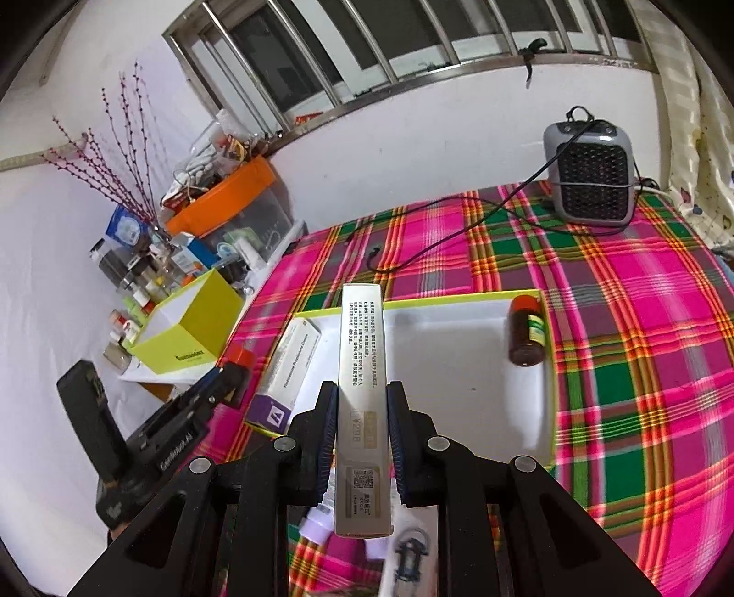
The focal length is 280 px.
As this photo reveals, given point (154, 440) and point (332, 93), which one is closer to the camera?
point (154, 440)

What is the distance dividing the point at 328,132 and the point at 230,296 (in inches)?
16.91

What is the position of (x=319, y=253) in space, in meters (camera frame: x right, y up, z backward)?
(-0.087, 0.117, -0.521)

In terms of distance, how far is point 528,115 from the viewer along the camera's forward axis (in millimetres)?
412

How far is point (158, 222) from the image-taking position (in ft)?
2.066

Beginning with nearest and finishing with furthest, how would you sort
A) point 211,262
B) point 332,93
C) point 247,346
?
point 247,346 → point 332,93 → point 211,262

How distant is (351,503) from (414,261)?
31.7 cm

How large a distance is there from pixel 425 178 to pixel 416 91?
0.211m

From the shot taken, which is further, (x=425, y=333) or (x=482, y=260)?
(x=482, y=260)

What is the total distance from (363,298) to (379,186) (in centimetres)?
56.6

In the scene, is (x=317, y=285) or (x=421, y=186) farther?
(x=421, y=186)

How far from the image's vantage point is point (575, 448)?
146mm

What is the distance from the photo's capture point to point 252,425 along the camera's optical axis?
255 mm

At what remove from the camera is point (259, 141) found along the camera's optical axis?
537 mm

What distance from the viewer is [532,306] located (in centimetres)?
20.8

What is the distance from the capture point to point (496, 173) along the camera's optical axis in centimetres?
53.3

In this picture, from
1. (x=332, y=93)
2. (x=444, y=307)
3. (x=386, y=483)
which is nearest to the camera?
(x=386, y=483)

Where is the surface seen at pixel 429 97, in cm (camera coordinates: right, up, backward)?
(13.4, 45.7, -45.1)

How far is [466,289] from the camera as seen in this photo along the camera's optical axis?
0.298m

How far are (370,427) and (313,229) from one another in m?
0.730

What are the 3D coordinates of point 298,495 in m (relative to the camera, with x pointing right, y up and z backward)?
(-0.019, -0.050, -0.066)

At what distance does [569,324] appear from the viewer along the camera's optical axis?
21.1cm

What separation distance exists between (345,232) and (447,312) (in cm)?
33.3
